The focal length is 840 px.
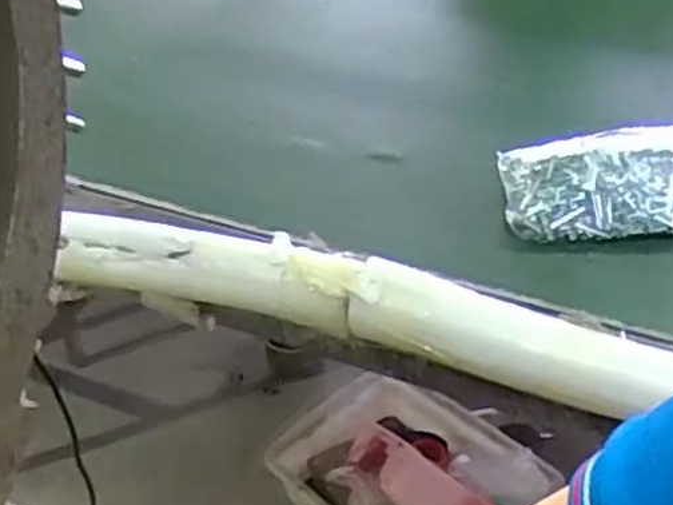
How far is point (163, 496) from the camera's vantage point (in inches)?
69.50

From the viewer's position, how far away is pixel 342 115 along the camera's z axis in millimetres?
1246

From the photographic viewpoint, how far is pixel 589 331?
2.543 ft

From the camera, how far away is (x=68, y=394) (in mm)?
2119

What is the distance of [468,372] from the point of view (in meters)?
0.808

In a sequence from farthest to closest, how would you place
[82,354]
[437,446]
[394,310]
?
[82,354] → [437,446] → [394,310]

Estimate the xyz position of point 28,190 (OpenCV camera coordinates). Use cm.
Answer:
(-6.9, -1.4, 19.2)

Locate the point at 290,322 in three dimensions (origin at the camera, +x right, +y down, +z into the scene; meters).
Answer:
(-0.049, 0.075, 0.900)

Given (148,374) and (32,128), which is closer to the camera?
(32,128)

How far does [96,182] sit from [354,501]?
0.837m

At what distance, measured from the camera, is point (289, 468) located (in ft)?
5.784

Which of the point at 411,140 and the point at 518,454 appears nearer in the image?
the point at 411,140

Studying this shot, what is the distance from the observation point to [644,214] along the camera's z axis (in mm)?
924

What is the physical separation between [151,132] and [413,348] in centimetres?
46.6

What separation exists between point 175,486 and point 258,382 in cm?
45.3

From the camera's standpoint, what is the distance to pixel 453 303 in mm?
817

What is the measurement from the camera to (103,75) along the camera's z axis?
4.609 feet

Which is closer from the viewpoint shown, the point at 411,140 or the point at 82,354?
the point at 411,140

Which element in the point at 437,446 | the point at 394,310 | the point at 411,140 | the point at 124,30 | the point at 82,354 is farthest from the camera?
the point at 82,354

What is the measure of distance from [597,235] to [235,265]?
39.8 centimetres

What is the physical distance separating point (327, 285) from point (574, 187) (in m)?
0.303

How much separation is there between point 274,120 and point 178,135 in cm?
13.4

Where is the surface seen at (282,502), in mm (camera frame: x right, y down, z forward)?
(-117, 546, 1842)
